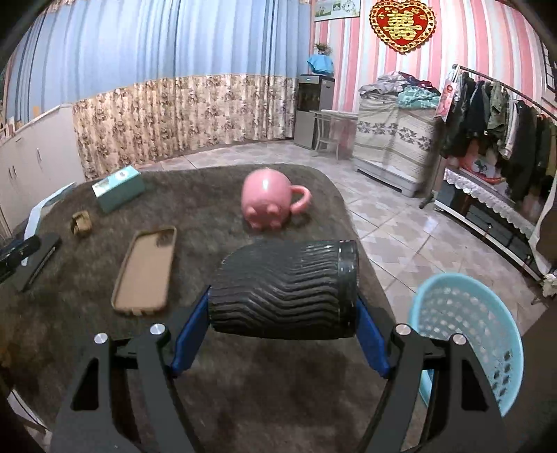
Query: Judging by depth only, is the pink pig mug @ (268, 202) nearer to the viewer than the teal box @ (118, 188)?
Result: Yes.
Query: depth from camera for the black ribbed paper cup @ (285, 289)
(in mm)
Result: About 95 mm.
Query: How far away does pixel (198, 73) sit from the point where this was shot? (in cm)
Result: About 179.9 cm.
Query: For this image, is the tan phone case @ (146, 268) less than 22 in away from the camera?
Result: Yes.
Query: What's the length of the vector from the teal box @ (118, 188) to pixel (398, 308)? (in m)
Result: About 1.030 m.
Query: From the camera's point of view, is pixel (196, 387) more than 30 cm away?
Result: No.
